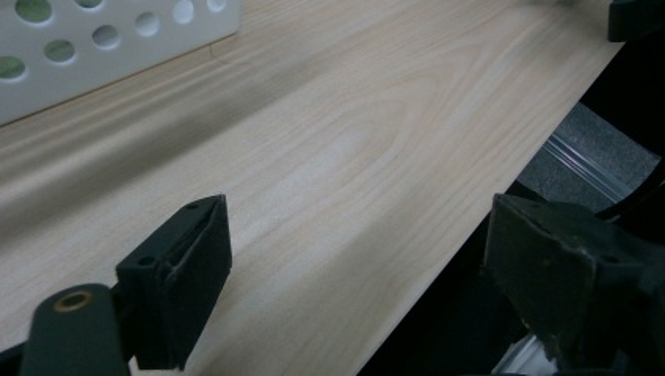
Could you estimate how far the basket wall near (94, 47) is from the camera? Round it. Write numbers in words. Five inches
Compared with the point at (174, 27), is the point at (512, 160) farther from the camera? Yes
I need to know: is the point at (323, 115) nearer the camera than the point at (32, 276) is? No
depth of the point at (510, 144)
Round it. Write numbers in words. Six inches
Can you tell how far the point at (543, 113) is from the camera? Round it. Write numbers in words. Seven inches
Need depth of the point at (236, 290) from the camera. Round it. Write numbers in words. Four inches
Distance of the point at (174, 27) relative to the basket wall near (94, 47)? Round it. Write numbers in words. One inch
